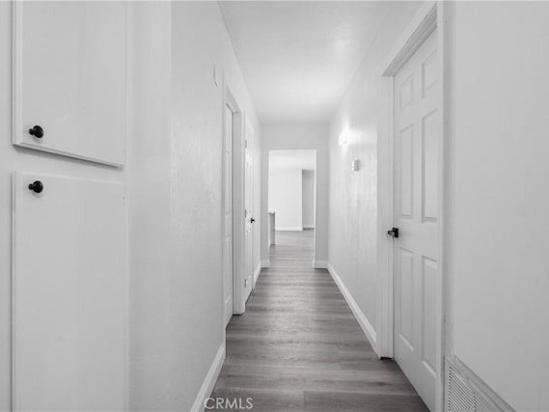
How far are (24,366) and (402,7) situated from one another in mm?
2437

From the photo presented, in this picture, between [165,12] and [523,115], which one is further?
[165,12]

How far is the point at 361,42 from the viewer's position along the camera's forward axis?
2649mm

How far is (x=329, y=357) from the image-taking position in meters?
2.26

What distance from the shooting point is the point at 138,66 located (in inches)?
46.3

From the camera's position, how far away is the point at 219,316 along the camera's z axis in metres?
2.11

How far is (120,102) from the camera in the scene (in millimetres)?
1102

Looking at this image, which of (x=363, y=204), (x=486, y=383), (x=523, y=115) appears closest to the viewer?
(x=523, y=115)

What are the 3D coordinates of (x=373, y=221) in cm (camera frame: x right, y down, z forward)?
(79, 12, 247)

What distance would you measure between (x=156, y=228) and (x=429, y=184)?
142cm

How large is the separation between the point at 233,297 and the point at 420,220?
6.55 feet

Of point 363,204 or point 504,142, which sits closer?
point 504,142

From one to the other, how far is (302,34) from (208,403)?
2.70 metres

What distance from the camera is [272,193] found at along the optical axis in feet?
40.3

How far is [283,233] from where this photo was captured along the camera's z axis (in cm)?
1093

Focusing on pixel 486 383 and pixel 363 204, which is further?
pixel 363 204

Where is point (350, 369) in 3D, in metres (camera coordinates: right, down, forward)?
(0.52, 1.11, 2.11)

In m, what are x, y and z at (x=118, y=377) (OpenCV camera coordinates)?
(-0.57, 0.63, 1.10)

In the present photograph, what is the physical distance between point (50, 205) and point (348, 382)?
76.1 inches

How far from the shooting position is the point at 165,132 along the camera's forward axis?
1.19m

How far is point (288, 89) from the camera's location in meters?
3.74

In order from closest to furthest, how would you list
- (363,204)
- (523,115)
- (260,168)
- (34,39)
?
(34,39), (523,115), (363,204), (260,168)

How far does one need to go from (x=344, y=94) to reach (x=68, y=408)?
3.87 metres
